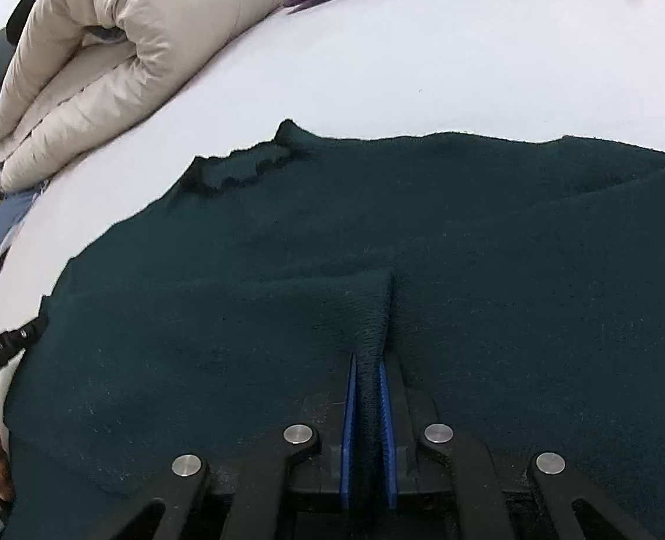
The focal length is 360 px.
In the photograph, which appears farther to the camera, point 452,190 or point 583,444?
point 452,190

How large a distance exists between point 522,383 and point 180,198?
9.75 inches

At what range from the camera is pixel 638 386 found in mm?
79

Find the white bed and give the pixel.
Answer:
(552, 42)

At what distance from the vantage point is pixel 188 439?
12.9cm

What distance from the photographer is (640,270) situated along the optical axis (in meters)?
0.10

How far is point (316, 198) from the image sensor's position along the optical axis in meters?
0.19

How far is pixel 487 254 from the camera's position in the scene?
13.0 cm

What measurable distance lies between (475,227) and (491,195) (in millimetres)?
20

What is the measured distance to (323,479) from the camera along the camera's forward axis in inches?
2.75

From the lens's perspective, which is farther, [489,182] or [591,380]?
[489,182]

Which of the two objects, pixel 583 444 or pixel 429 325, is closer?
pixel 583 444

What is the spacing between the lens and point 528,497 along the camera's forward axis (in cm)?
5.8

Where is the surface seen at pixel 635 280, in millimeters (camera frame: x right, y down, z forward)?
(107, 4, 96)

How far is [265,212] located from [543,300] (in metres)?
0.15

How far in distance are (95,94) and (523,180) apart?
0.62 m

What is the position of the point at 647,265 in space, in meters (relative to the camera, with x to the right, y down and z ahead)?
(0.114, -0.002, 0.096)

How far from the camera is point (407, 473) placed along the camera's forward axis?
0.07 meters

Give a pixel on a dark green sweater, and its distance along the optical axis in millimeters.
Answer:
[494, 258], 128 millimeters
